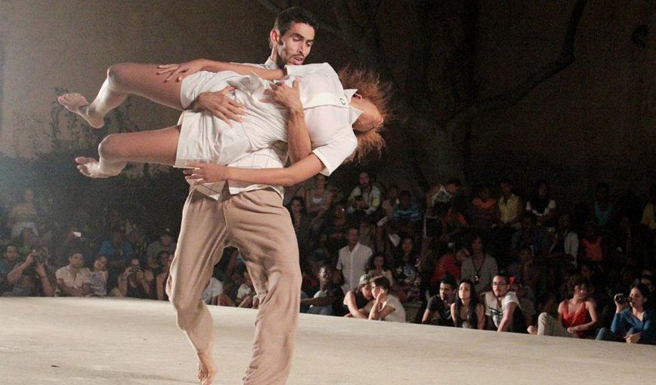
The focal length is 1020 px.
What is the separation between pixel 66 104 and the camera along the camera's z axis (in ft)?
11.5

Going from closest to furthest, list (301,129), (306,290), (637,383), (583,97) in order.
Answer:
(301,129) → (637,383) → (306,290) → (583,97)

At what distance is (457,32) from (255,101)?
6.78 meters

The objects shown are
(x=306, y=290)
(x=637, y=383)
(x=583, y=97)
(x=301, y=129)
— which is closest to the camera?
(x=301, y=129)

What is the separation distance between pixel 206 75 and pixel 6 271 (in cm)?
560

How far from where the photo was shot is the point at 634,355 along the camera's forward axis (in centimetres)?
461

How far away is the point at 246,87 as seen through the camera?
9.54 feet

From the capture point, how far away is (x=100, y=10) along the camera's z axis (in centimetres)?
987

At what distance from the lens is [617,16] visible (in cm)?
863

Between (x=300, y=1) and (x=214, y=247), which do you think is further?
(x=300, y=1)

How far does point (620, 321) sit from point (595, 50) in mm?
3661

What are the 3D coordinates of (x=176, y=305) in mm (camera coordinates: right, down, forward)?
(-451, 336, 3045)

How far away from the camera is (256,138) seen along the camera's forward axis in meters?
2.87

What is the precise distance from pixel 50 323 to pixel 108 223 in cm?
445

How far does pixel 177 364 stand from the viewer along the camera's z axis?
12.4 ft

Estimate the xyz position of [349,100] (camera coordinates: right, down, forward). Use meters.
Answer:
(0.06, -0.27, 3.00)

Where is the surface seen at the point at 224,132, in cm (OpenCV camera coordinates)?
(-29, -17, 283)

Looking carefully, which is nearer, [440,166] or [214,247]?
[214,247]

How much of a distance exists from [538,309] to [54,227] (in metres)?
4.64

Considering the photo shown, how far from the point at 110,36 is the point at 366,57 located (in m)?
2.67

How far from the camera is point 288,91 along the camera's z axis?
9.22 feet

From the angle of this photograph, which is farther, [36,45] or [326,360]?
[36,45]

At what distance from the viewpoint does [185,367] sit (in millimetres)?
3732
